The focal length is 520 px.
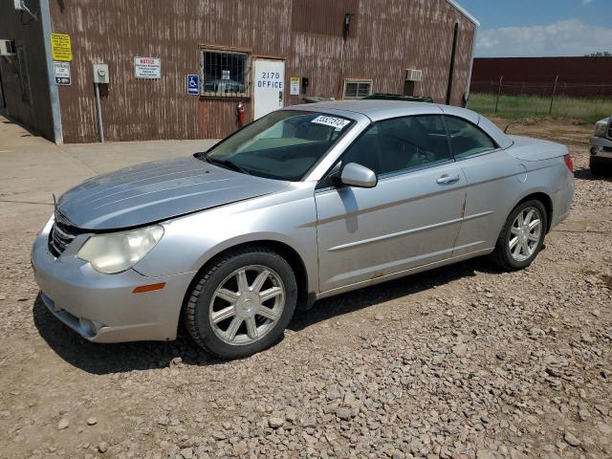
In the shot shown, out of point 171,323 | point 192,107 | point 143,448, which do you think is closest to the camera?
point 143,448

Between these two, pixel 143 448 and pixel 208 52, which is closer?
pixel 143 448

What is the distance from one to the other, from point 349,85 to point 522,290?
13.2 metres

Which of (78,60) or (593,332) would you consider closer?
(593,332)

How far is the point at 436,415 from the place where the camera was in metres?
2.77

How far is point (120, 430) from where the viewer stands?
2590 millimetres

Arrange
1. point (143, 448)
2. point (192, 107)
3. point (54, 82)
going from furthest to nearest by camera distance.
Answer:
point (192, 107)
point (54, 82)
point (143, 448)

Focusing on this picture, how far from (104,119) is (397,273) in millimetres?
10526

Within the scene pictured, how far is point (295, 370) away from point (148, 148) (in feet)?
32.3

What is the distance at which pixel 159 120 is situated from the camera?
13141 millimetres

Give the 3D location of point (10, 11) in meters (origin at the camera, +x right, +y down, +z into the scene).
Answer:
(-8.03, -5.92, 14.03)

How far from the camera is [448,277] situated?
468 cm

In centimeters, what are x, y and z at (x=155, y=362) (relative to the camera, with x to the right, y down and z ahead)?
(-93, 83, 319)

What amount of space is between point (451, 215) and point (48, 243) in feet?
9.54

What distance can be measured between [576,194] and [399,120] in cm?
552

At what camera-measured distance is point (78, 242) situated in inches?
116

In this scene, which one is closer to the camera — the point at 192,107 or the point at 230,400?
the point at 230,400

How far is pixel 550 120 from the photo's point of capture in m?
23.9

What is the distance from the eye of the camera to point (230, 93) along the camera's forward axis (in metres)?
14.1

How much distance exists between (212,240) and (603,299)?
131 inches

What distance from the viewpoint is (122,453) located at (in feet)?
8.01

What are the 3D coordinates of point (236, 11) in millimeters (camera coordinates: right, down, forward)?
(-1811, -5683, 13461)

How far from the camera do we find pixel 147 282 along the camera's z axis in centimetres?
281
